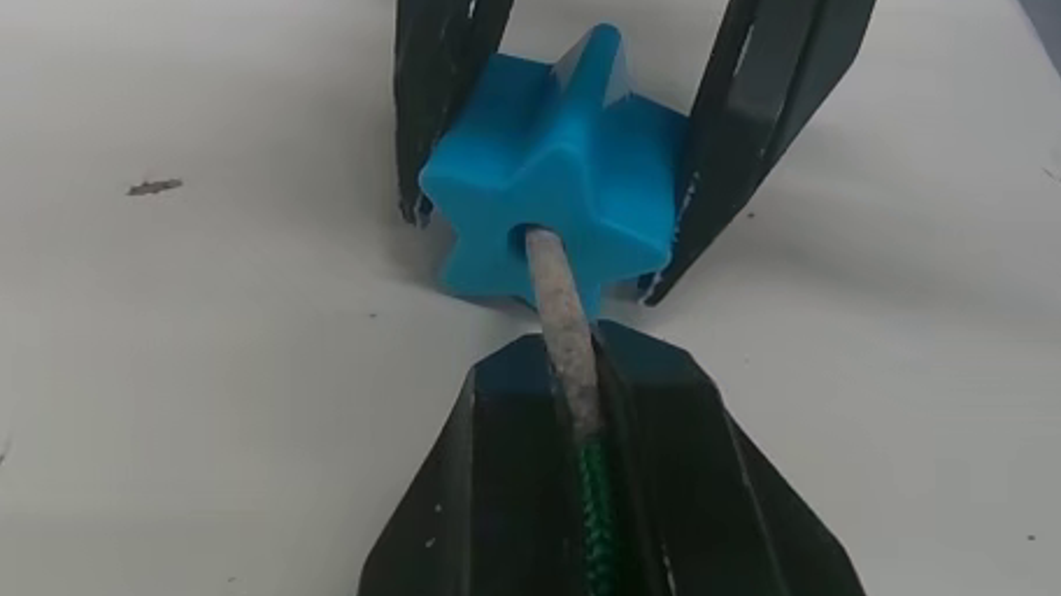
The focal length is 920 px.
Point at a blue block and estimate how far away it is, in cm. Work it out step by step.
Position in the image: (550, 178)
Opposite edges: (438, 146), (675, 180)
Span in pixels = sqrt((675 - 438)**2 + (180 - 146)**2) = 239 px
Real span ~ 3.1 cm
Distance from the camera = focal length * real span / span in pixels = 920 * 3.1 / 239 = 11.9 cm
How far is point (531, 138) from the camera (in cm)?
11.8
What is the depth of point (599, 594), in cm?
7.1
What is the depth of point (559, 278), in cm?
10.6
